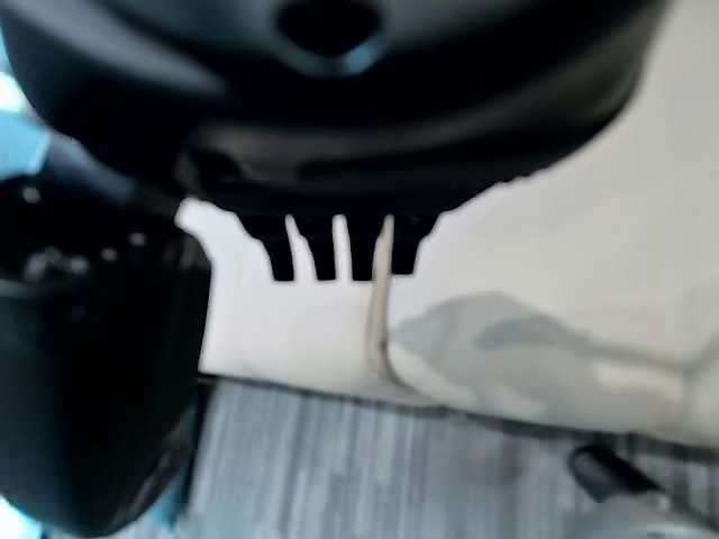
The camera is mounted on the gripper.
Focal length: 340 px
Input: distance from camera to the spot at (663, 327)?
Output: Depth: 239 mm.
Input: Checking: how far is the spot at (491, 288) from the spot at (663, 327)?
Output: About 127 mm apart.
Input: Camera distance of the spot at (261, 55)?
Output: It's roughly 44 mm from the lens.
